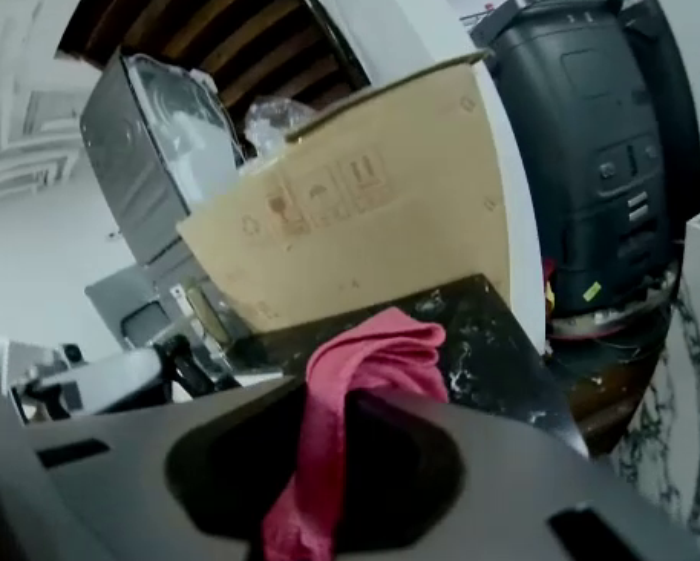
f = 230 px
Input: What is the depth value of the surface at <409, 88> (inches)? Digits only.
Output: 7.8
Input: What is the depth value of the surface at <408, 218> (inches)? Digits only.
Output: 11.3
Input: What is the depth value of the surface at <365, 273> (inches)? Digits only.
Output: 13.4
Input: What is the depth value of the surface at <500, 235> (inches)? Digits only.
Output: 11.4
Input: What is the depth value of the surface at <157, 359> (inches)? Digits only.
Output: 4.4
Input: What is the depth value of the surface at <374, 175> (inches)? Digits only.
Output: 10.2
